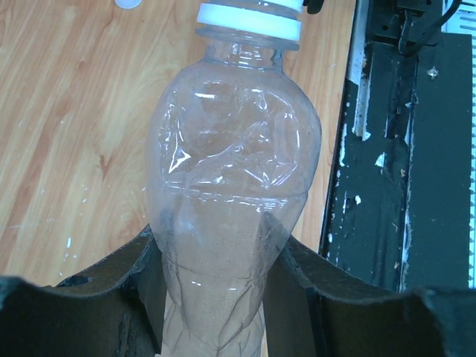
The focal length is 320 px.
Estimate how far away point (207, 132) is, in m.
0.092
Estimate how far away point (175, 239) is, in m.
0.095
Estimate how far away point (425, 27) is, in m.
0.318
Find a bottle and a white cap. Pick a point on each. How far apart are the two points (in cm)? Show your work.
Bottle: pixel (233, 150), depth ≈ 9.1 cm
White cap: pixel (246, 20), depth ≈ 8.6 cm
Difference across the image ≈ 3.5 cm
Depth difference = 9.1 - 8.6 = 0.5 cm
Total distance = √(difference across the image² + depth difference²) = √(3.5² + 0.5²) = 3.5 cm
